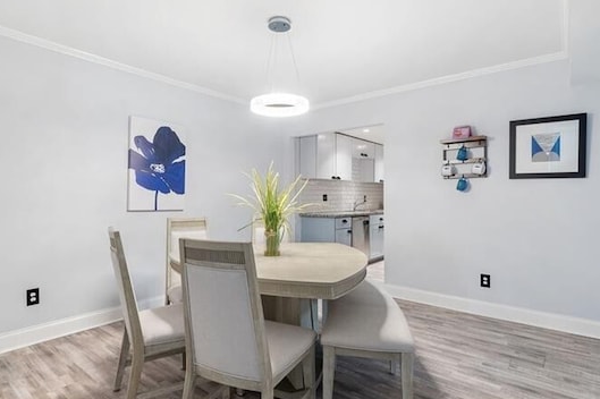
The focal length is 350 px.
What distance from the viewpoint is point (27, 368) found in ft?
7.36

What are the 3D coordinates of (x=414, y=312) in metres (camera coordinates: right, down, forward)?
(1.12, 1.11, 3.51)

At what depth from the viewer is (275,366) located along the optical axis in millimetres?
1474

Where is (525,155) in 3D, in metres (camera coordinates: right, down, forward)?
(2.01, -0.39, 3.22)

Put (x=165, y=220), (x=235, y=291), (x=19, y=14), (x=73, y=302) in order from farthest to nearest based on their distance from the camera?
(x=165, y=220) → (x=73, y=302) → (x=19, y=14) → (x=235, y=291)

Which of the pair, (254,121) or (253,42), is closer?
(253,42)

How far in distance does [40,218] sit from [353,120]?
337 centimetres

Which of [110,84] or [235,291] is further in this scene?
[110,84]

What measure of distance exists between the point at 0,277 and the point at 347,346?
2569 mm

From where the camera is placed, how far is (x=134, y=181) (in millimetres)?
3257

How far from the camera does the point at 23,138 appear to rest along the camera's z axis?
101 inches

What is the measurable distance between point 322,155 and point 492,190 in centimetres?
225

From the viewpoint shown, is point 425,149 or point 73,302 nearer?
point 73,302

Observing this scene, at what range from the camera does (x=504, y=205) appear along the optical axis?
3.35 meters

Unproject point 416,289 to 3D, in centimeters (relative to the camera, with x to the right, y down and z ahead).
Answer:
(126, 97, 385)

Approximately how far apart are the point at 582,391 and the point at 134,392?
2500 millimetres

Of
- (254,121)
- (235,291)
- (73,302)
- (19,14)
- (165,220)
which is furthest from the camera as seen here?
(254,121)

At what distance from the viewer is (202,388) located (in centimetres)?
209

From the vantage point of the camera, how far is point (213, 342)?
148 cm

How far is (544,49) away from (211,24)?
8.89 ft

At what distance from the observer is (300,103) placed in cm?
244

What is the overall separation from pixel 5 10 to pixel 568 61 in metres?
4.32

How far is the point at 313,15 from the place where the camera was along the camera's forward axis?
2.33m
